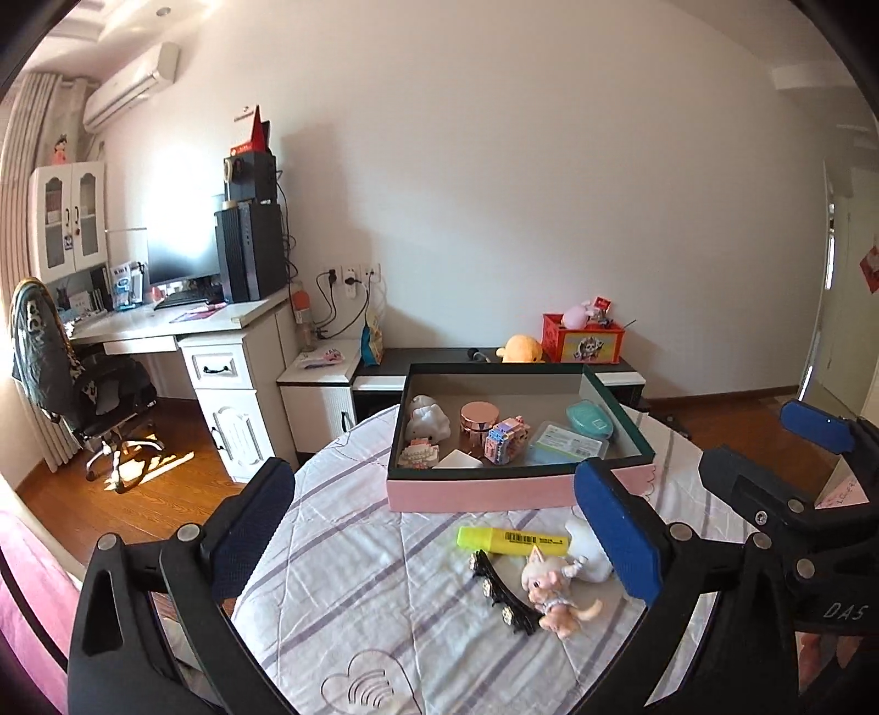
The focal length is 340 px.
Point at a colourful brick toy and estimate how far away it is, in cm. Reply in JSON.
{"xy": [506, 438], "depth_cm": 35.7}
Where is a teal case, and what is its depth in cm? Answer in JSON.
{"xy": [589, 418], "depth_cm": 39.9}
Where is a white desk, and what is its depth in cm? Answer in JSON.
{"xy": [220, 352], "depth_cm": 98.5}
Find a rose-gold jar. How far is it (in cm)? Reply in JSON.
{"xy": [479, 418], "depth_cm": 37.8}
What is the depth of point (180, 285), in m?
1.383
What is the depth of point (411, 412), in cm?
42.1
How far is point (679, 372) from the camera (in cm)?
161.2
